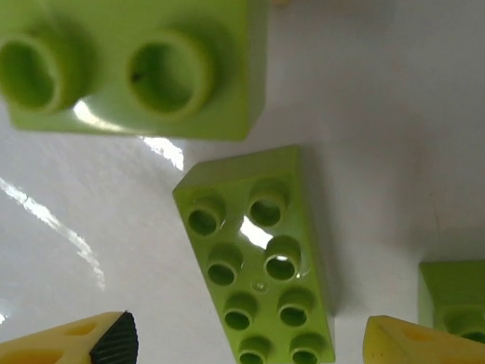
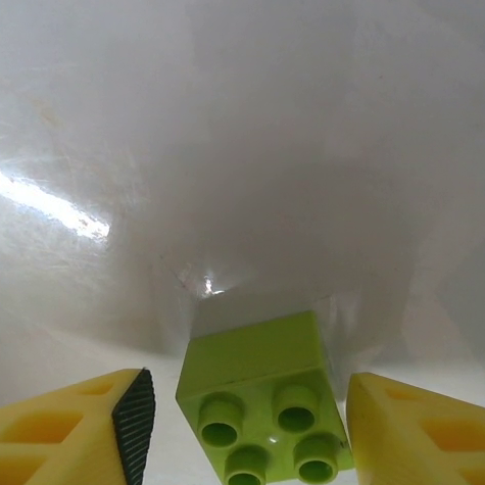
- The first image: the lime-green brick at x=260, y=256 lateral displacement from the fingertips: Right by 0.3 cm.
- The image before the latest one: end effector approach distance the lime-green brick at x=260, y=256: 1.2 cm.
